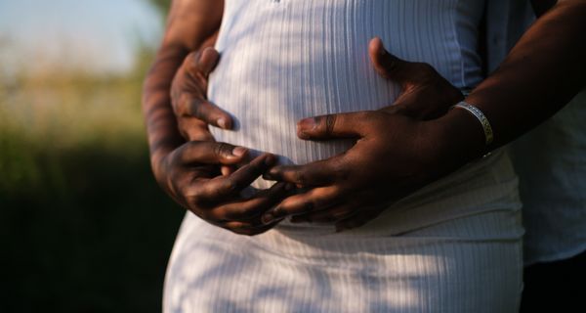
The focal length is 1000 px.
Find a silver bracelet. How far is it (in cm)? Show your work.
Pixel: (480, 118)
Endpoints: (463, 101), (493, 138)
Size in the image = √((493 − 463)² + (138 − 101)²) = 48 px
Actual size ≈ 4.7 cm
Depth = focal length × actual size ÷ size in the image = 1000 × 4.7 ÷ 48 = 97.9 cm
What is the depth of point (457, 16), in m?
1.080
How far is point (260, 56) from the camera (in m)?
1.084
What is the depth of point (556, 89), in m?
0.998
